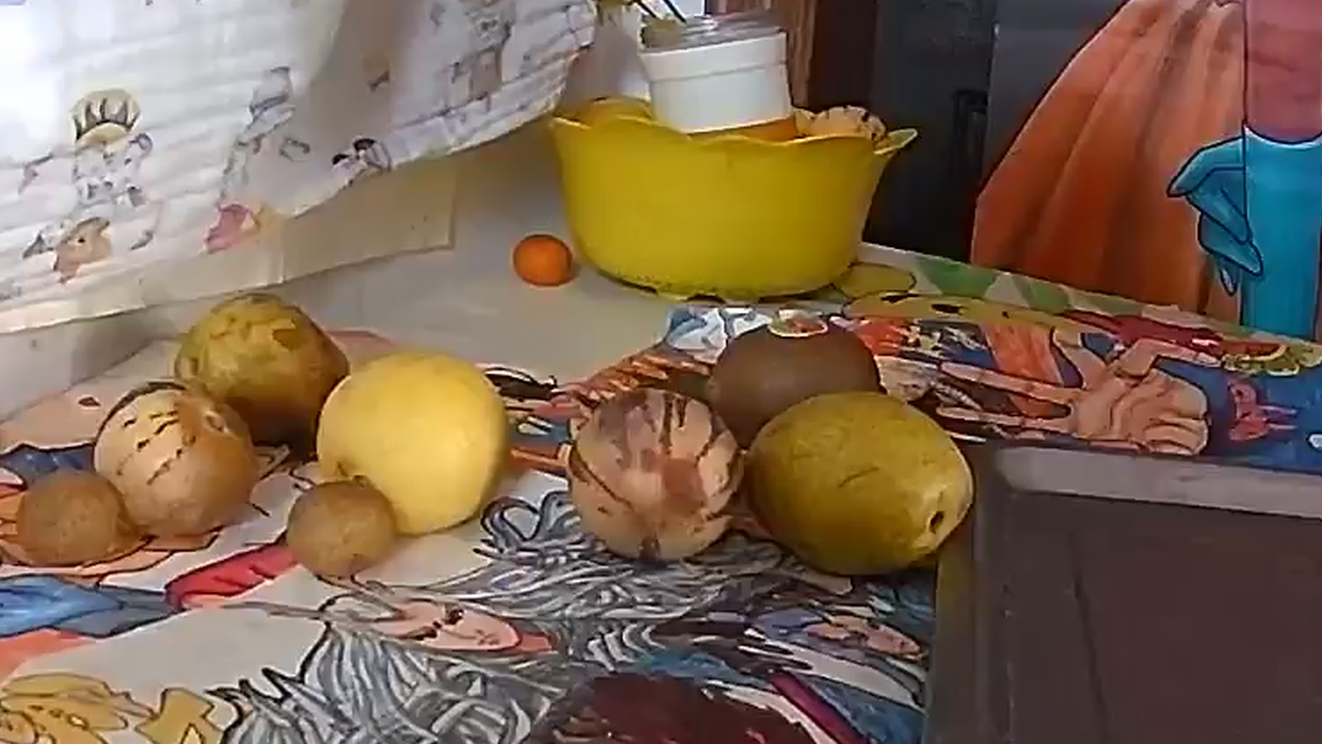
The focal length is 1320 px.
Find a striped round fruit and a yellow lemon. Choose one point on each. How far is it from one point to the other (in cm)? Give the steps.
Striped round fruit: at (655, 472), depth ≈ 36.8 cm
Yellow lemon: at (415, 442), depth ≈ 37.1 cm
Gap in the image plane ≈ 7.0 cm
Depth gap = 37.1 - 36.8 = 0.3 cm
Distance = √(gap in the image plane² + depth gap²) = √(7.0² + 0.3²) = 7.0 cm
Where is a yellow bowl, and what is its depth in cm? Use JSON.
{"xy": [709, 210], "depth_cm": 69.4}
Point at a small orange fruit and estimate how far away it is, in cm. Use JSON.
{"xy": [543, 258], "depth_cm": 74.8}
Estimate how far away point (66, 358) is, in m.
0.459
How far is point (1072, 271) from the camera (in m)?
1.068
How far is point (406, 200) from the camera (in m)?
0.667
